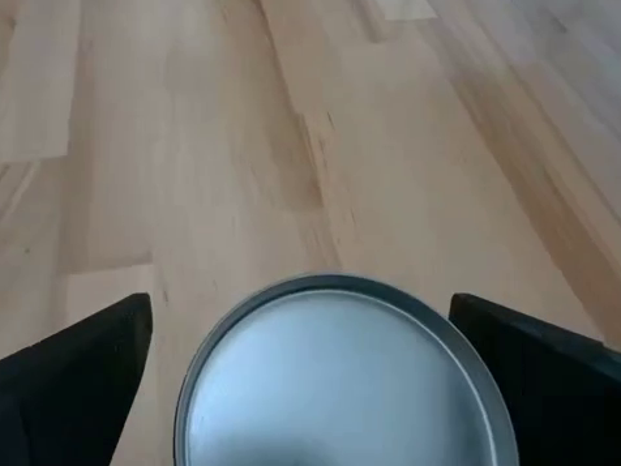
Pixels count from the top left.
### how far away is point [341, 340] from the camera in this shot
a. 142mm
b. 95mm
b.

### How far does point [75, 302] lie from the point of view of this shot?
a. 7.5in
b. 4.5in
a.

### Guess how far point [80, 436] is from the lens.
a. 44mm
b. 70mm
b.

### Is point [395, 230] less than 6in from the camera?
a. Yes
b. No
b.

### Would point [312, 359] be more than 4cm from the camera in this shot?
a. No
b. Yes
b.

